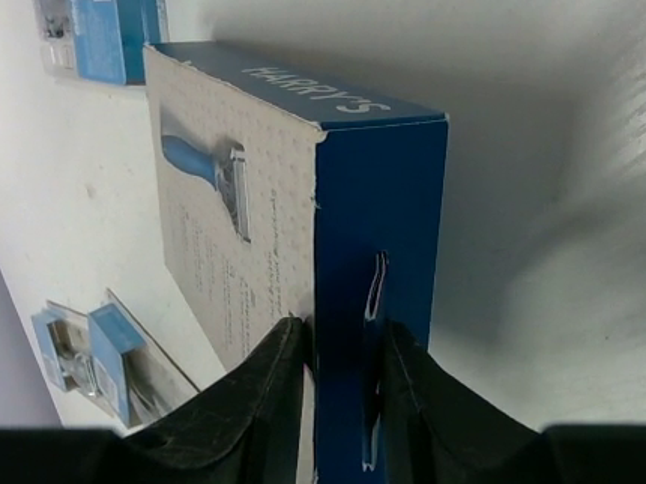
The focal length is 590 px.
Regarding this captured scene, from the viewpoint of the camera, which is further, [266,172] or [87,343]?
[87,343]

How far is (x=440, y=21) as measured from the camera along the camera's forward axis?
0.18 m

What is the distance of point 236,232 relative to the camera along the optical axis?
0.18 metres

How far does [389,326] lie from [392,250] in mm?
18

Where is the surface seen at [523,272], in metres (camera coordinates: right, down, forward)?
(0.062, 0.010, 0.181)

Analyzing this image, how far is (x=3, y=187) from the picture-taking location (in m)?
0.72

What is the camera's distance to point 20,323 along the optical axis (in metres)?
0.90

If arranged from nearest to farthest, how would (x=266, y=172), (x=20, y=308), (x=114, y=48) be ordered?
(x=266, y=172), (x=114, y=48), (x=20, y=308)

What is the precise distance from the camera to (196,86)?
19.6 cm

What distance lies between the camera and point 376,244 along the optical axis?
134mm

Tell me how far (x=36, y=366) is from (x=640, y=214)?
36.12 inches

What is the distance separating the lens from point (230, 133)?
169 millimetres

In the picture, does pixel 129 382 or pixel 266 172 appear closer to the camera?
pixel 266 172

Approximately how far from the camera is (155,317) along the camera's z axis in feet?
1.44

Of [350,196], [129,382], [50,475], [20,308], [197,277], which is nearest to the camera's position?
[50,475]

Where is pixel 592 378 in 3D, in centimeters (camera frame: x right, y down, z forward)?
(8.0, 4.0, 17.1)

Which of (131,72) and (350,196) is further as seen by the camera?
(131,72)

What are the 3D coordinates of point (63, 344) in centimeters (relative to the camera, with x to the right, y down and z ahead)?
(-27.9, 11.1, 64.3)

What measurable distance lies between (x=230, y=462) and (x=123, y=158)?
0.38m

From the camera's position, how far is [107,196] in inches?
17.76

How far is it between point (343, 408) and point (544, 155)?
9.0 cm

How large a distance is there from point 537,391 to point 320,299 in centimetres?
9.6

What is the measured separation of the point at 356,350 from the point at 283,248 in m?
0.03
